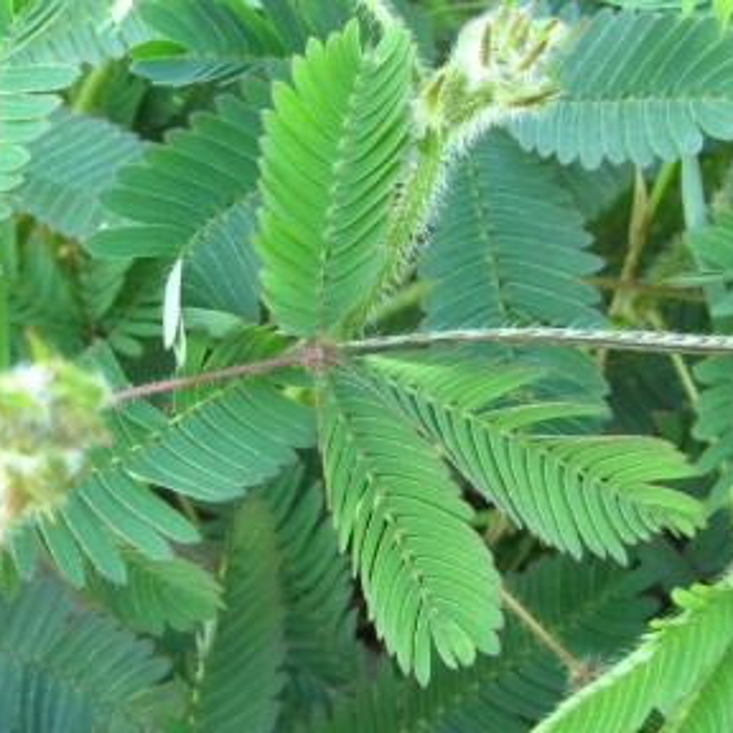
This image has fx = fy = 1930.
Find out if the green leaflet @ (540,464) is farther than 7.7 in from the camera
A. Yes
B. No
A

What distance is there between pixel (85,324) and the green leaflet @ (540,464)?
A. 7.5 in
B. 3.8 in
B

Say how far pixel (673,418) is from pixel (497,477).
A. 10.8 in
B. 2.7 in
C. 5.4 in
B

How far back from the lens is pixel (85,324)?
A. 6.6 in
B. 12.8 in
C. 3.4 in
B

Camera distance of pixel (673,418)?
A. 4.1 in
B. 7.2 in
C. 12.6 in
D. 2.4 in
C

